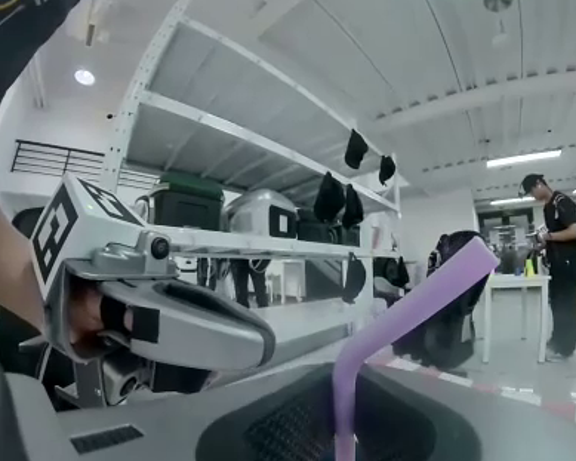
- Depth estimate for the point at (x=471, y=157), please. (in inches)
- 121.9 inches
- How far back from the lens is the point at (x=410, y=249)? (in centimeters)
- 477.1 centimeters
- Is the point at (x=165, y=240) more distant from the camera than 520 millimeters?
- no
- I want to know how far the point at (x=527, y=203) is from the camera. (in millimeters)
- 3426 millimeters
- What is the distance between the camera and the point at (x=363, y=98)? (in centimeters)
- 240.2 centimeters
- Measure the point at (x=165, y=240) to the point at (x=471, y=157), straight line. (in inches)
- 182.2 inches
